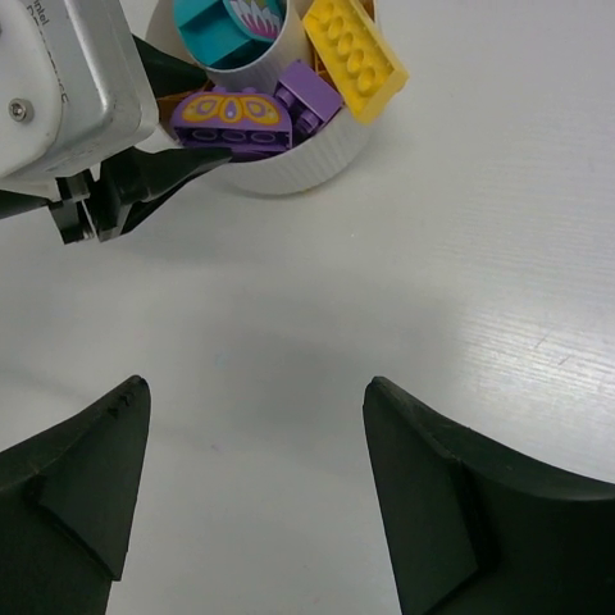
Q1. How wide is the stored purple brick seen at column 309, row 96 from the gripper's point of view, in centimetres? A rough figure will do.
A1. Best guess: 3 centimetres.

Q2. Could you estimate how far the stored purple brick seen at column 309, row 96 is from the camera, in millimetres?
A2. About 250 millimetres.

